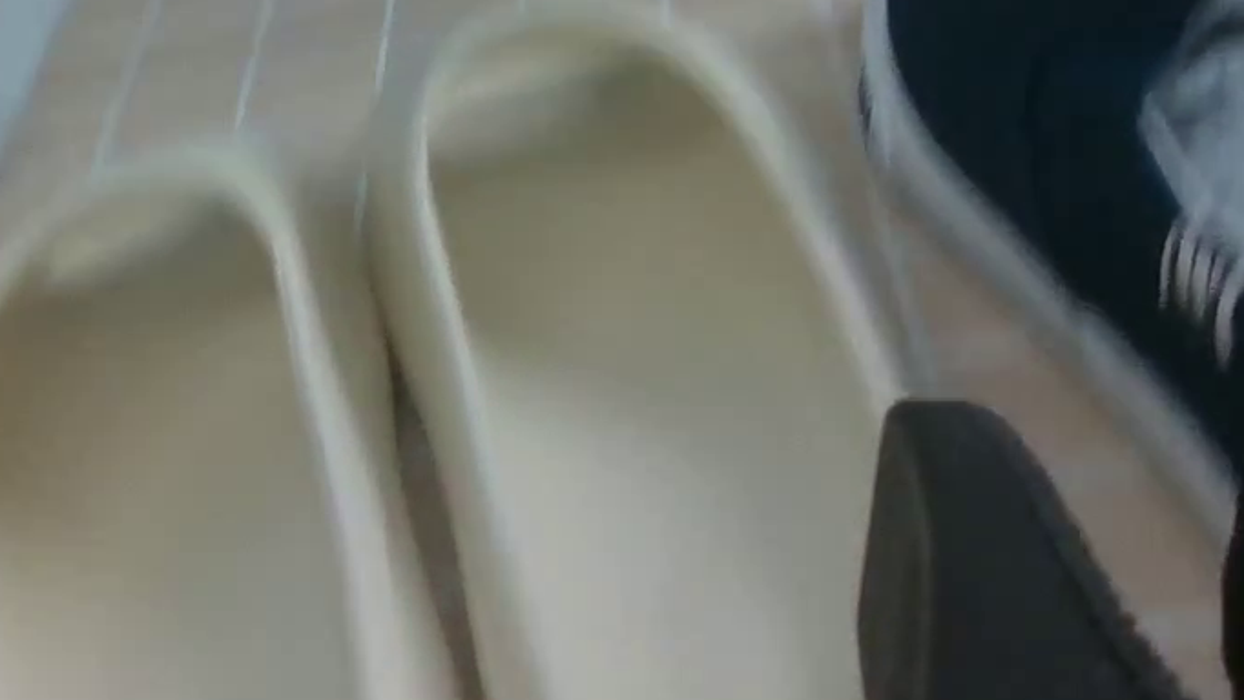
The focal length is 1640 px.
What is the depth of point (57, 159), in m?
0.58
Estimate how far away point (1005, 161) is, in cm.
36.4
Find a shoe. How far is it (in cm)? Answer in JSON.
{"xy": [637, 330], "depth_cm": 39.2}
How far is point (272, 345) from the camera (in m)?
0.36
